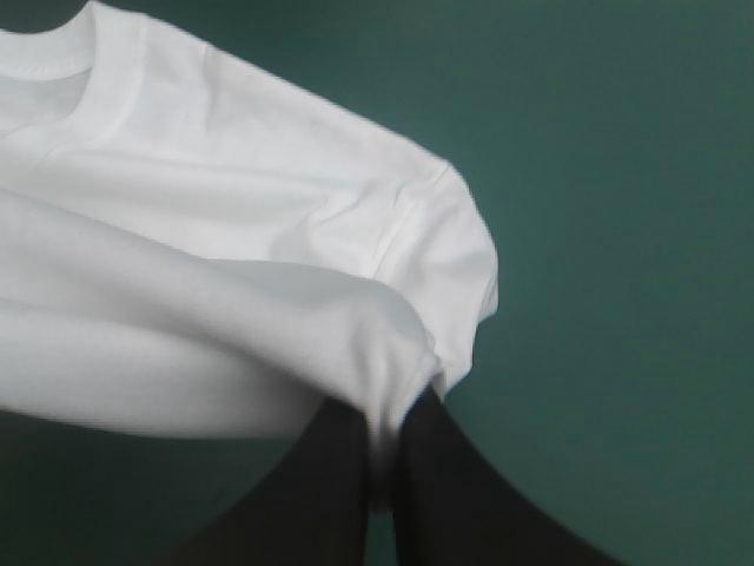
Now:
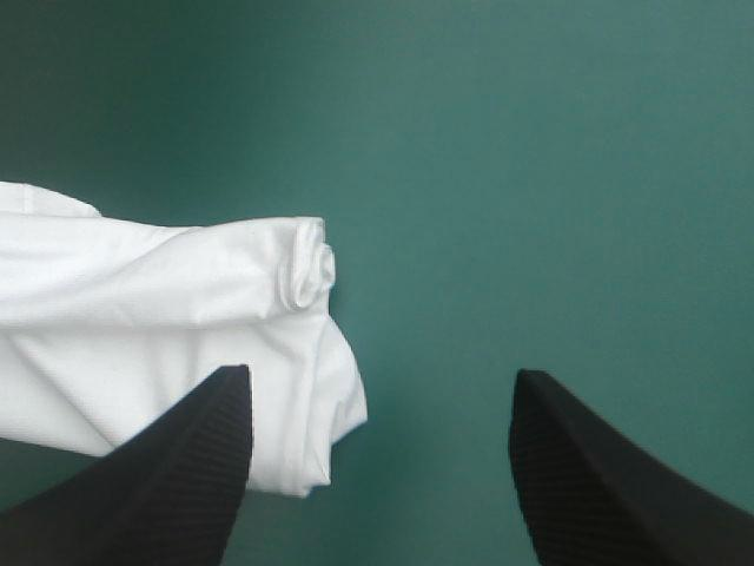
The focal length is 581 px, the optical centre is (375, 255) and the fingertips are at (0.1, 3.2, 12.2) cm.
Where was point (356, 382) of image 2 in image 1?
[495, 277]
